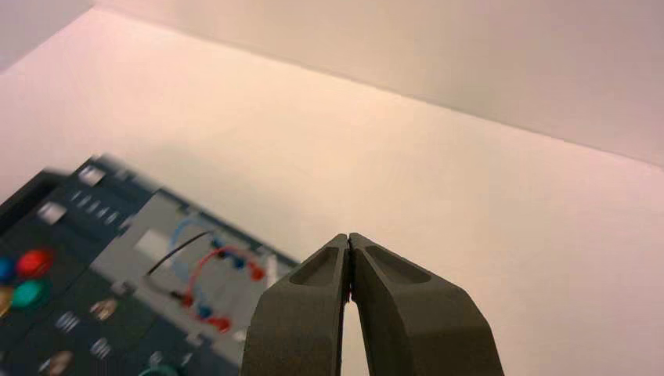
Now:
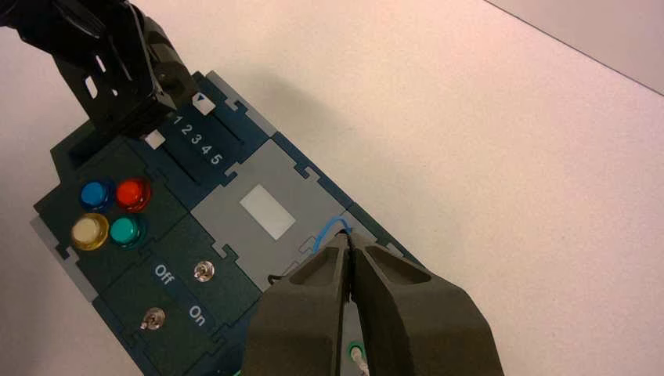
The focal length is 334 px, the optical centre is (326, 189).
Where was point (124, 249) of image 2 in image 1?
[28, 310]
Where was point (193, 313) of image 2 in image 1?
[95, 349]
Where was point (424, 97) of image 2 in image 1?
[292, 144]
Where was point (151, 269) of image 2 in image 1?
[54, 321]
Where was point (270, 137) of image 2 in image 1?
[157, 191]
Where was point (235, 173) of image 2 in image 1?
[128, 225]
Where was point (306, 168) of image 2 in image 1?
[188, 208]
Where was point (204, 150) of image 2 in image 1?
[102, 212]
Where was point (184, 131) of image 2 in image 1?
[84, 201]
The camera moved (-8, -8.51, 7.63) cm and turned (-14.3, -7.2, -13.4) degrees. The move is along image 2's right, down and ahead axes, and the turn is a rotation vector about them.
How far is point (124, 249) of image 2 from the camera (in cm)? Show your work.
In image 1: (28, 310)
Lens distortion: small
With the camera's turn undone = (28, 310) rotated by (14.3, 7.2, 13.4) degrees = (95, 158)
Parallax in y = 158 - 249 = -91 px
Pixels from centre = 158 - 189 = -31 px
Depth = (focal length × move down - pixels from centre × move ahead) / parallax = (334 × (-8.51) - (-31) × 7.63) / (-91) = (-2842.34 - (-236.53)) / (-91) = -2605.81 / (-91) = 28.6 cm
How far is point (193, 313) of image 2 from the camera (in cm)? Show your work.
In image 1: (95, 349)
Lens distortion: small
With the camera's turn undone = (95, 349) rotated by (14.3, 7.2, 13.4) degrees = (147, 204)
Parallax in y = 204 - 313 = -109 px
Pixels from centre = 204 - 189 = 15 px
Depth = (focal length × move down - pixels from centre × move ahead) / parallax = (334 × (-8.51) - 15 × 7.63) / (-109) = (-2842.34 - 114.45) / (-109) = -2956.79 / (-109) = 27.1 cm
